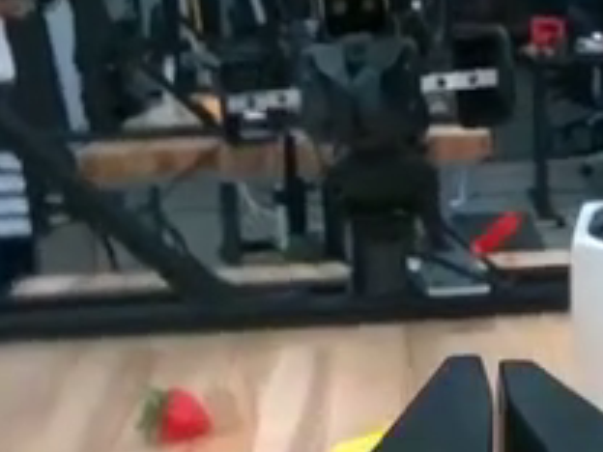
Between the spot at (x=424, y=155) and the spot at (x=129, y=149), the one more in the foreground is the spot at (x=424, y=155).
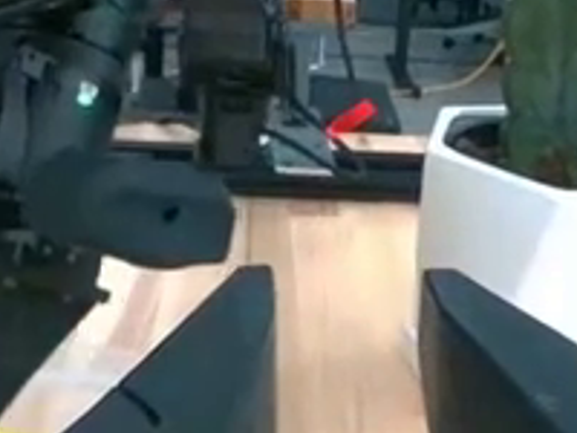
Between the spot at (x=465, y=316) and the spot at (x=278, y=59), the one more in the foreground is the spot at (x=465, y=316).
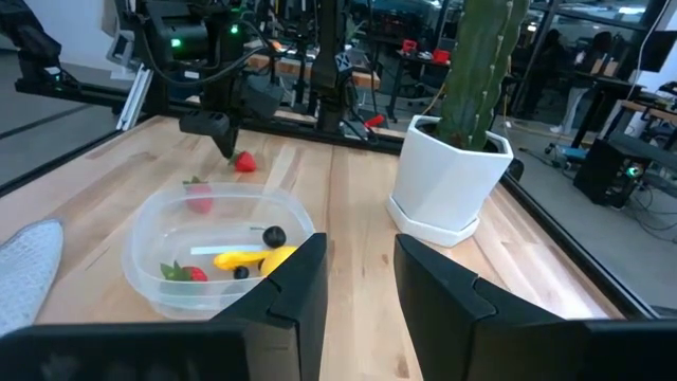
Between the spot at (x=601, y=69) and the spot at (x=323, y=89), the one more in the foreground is the spot at (x=323, y=89).
